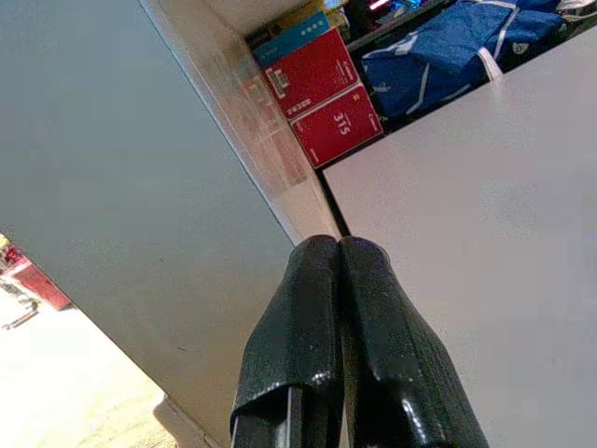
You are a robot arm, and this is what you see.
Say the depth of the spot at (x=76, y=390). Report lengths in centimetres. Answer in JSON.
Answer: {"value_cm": 30.8}
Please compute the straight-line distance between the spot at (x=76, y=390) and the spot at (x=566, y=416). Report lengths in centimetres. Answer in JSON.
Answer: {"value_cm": 34.3}
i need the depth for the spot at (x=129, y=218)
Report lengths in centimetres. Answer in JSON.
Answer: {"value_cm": 13.1}
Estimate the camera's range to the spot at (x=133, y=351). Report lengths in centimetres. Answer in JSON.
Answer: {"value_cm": 15.4}
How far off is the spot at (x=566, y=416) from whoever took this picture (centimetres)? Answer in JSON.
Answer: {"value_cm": 19.7}
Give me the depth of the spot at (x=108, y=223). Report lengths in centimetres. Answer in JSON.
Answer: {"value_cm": 13.1}
